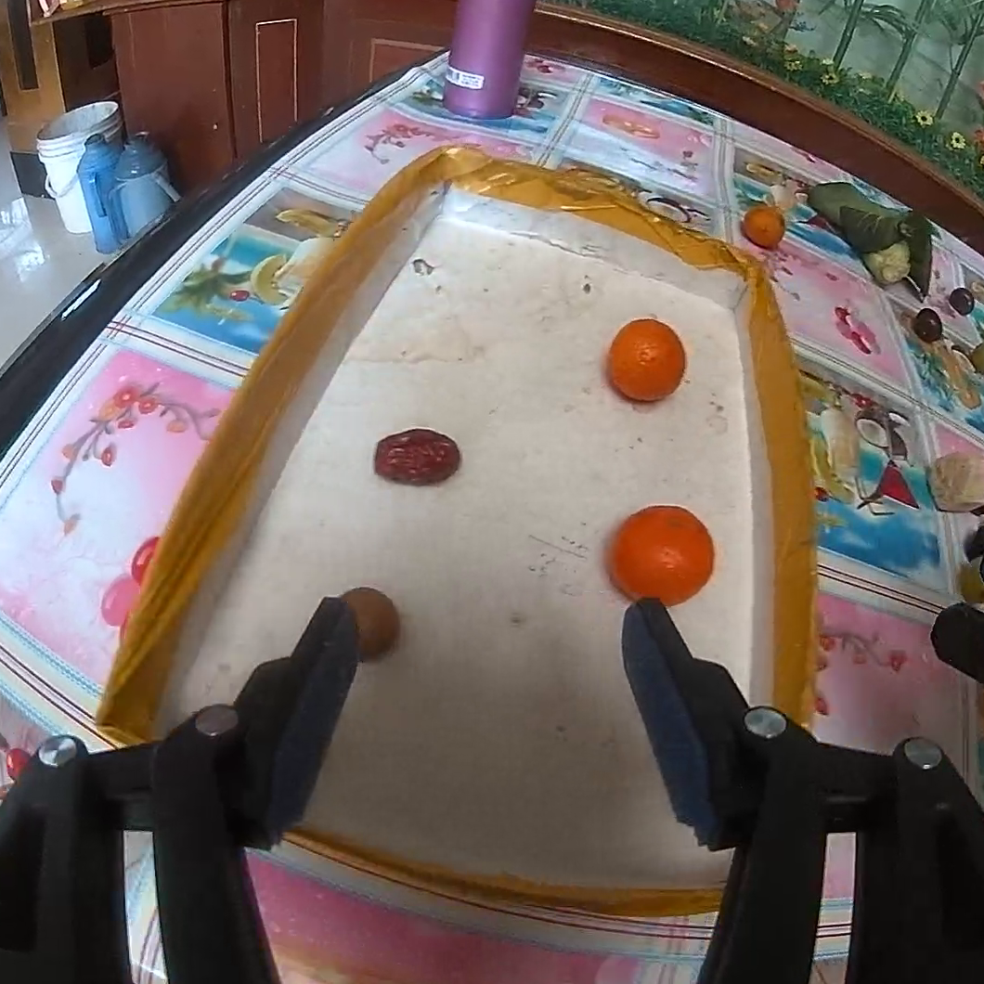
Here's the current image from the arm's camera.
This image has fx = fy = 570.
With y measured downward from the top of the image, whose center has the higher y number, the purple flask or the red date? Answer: The red date.
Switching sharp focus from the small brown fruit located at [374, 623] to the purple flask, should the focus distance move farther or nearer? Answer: Farther.
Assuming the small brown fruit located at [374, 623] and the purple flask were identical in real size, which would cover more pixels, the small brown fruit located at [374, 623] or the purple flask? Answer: The small brown fruit.
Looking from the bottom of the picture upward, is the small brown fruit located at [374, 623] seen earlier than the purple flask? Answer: Yes.
